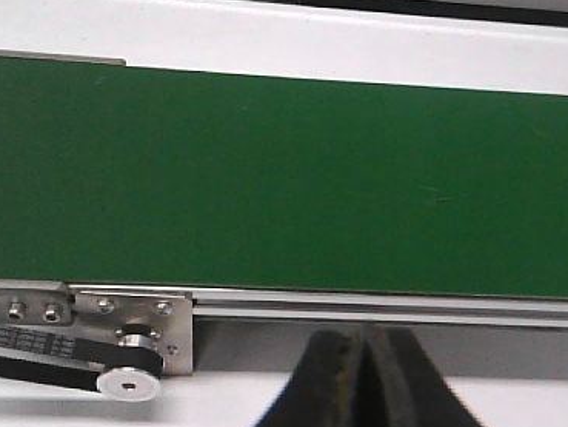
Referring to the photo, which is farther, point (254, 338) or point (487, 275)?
point (254, 338)

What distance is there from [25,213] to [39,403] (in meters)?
0.090

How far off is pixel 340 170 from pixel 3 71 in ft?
0.619

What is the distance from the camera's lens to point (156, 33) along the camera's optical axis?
0.565 meters

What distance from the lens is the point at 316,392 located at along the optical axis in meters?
0.096

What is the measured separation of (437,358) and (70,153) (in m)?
0.215

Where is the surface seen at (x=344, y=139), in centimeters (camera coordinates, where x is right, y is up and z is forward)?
(3.2, 4.0, 40.2)

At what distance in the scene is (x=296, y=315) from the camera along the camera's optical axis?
0.346m

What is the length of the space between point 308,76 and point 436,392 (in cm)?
46.5

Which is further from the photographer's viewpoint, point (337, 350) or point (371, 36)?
point (371, 36)

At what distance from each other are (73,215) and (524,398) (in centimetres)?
24.0

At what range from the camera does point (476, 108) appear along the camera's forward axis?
423mm

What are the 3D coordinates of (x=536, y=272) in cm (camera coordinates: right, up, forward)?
(11.9, -2.8, 34.8)

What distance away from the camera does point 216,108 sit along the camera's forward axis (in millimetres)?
412

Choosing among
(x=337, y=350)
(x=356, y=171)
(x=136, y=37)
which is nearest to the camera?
(x=337, y=350)

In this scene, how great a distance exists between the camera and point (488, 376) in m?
0.389

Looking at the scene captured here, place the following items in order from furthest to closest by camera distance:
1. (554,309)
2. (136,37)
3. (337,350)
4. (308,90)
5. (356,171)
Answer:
1. (136,37)
2. (308,90)
3. (356,171)
4. (554,309)
5. (337,350)

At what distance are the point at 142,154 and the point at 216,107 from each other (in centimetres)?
5.1

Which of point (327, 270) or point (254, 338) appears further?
point (254, 338)

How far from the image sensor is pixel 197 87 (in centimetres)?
42.4

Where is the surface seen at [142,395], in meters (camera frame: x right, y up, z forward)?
(-0.062, -0.081, 0.347)

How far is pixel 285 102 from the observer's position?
1.375ft

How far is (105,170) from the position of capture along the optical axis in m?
0.379
